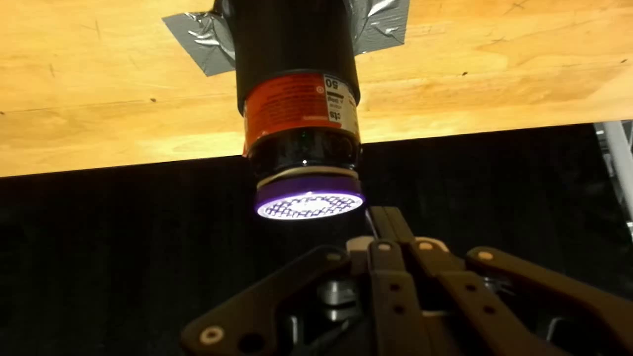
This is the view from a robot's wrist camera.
* **direct distance the spot at (11, 152)–the spot at (530, 281) (centimeters):** 50.4
* **more remote of the spot at (93, 315) and the spot at (11, 152):** spot at (93, 315)
* **the spot at (544, 104) depth estimate (centimeters):** 43.2
